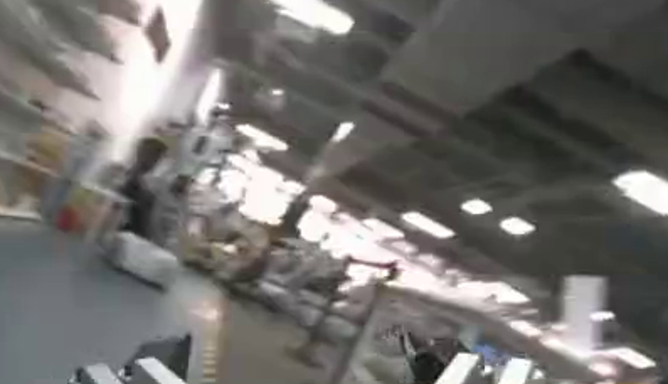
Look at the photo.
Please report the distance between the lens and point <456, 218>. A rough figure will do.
Approximately 885 cm.
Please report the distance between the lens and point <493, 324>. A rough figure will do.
Approximately 205 cm.
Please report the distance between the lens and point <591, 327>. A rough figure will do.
Approximately 207 cm.
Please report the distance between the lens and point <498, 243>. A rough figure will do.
Approximately 881 cm.
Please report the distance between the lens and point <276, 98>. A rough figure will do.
Approximately 901 cm.
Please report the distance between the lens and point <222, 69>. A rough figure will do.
Approximately 903 cm.
